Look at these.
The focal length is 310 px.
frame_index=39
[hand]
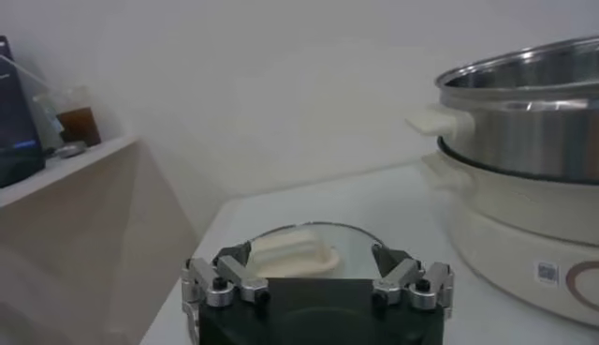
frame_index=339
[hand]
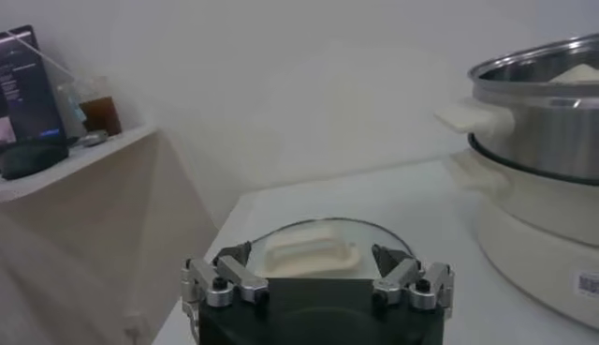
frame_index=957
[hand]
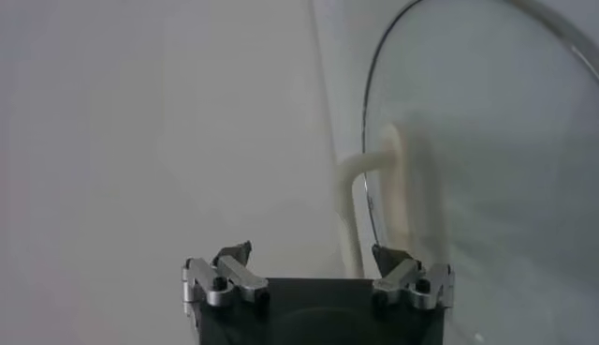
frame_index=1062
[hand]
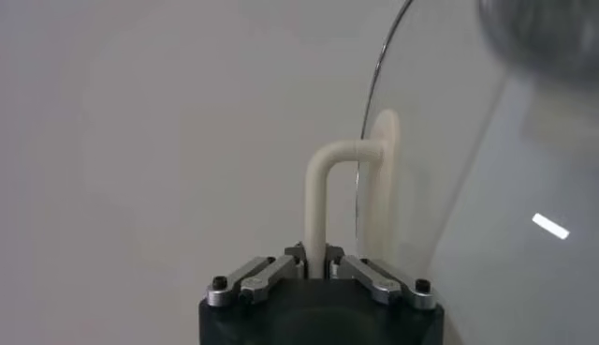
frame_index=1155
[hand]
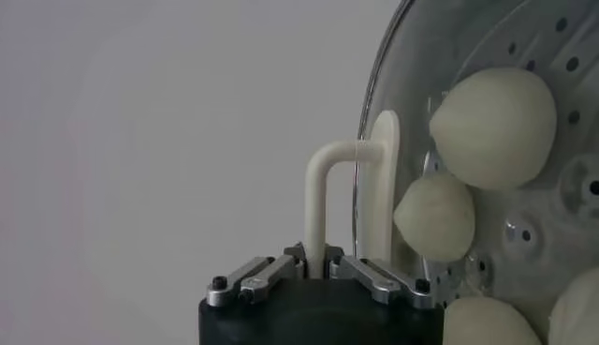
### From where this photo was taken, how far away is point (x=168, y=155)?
50.4 centimeters

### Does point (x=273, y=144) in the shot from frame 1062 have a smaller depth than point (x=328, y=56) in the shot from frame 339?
Yes

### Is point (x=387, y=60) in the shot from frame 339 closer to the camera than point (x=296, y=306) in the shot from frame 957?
No

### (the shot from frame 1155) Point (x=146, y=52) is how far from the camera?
47.6 centimeters

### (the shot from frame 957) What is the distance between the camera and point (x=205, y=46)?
48.4 centimeters

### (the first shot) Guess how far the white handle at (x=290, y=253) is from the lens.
38.6 centimeters

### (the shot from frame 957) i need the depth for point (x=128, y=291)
55.8 centimeters

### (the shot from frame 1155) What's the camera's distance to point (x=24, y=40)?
46.8 centimeters

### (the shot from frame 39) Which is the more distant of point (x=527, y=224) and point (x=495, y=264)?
Point (x=495, y=264)

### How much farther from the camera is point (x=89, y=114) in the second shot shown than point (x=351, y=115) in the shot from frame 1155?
14.9 centimeters

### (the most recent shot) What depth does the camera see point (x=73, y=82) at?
48.0 centimeters

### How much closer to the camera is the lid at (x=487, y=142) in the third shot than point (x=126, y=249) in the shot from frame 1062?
42.6 centimeters

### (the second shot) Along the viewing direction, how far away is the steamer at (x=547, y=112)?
22.7 centimeters

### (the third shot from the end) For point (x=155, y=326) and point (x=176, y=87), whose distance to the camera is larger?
Point (x=155, y=326)

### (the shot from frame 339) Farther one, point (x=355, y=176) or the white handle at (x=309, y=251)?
Point (x=355, y=176)

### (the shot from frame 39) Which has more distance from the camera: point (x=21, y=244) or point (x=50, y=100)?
Point (x=21, y=244)

